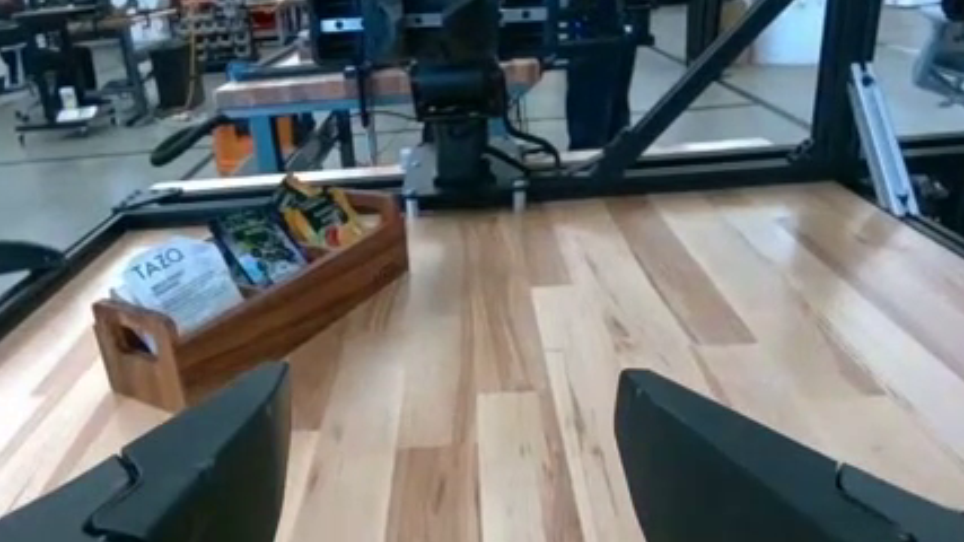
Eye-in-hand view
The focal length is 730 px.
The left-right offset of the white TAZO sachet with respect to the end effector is 15.1 cm left.
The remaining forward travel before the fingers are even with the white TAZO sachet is 33.3 cm.
